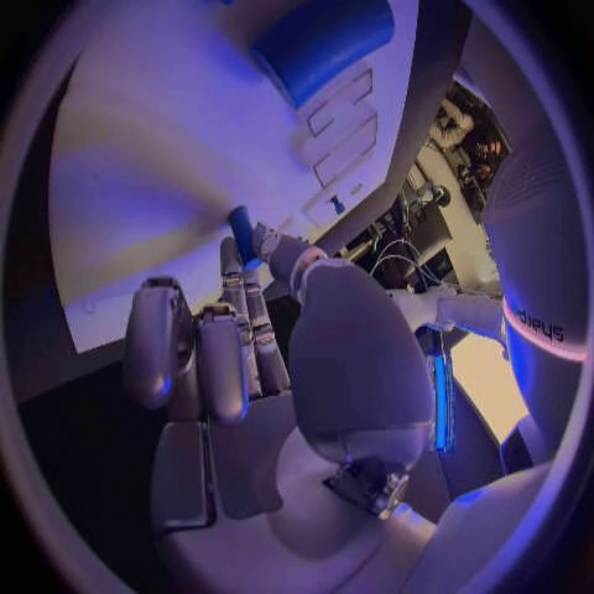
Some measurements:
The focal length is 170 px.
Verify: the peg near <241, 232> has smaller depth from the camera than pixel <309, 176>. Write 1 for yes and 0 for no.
1
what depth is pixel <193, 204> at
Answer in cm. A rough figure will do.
About 10 centimetres.
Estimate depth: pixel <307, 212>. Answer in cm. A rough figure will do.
The depth is 21 centimetres.
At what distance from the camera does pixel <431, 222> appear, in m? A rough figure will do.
It's roughly 1.16 metres from the lens.
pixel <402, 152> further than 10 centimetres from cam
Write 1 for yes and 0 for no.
1
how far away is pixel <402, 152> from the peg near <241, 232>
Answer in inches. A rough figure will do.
They're about 12 inches apart.
